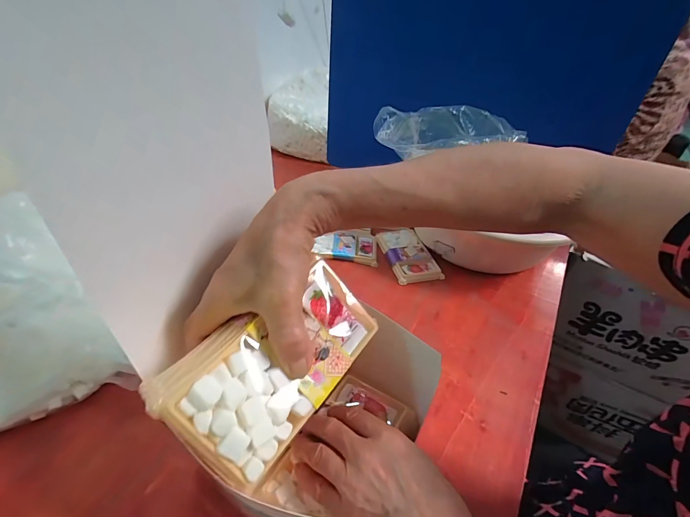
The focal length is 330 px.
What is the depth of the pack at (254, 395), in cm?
21.5
